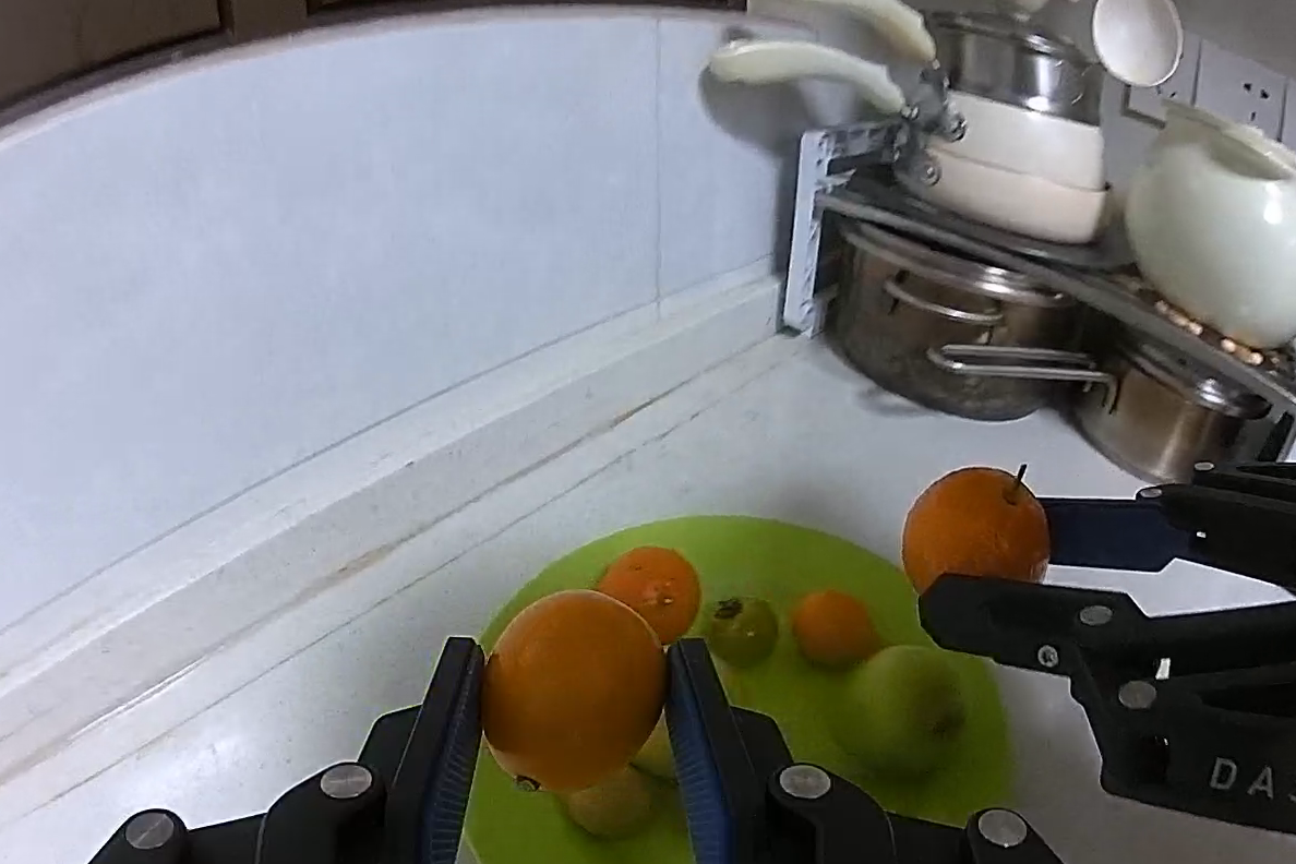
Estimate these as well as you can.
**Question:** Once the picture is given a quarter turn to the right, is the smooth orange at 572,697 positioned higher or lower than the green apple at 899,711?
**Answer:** Higher.

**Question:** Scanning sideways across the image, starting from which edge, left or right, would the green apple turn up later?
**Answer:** Left.

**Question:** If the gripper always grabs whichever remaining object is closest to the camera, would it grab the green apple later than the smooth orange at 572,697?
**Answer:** Yes.

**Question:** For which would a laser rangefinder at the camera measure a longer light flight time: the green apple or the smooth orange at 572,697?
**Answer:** The green apple.

